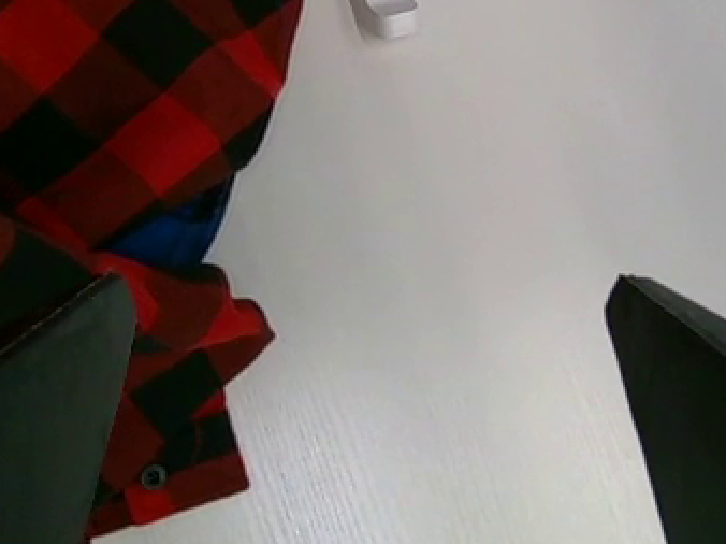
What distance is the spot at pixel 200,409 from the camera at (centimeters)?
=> 43.3 centimeters
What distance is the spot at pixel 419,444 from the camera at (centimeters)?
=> 46.8 centimeters
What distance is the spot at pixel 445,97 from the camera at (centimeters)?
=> 51.1 centimeters
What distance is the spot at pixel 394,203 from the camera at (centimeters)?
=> 49.0 centimeters
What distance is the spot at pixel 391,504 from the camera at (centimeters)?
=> 45.9 centimeters
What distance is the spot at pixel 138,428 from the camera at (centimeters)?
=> 39.9 centimeters
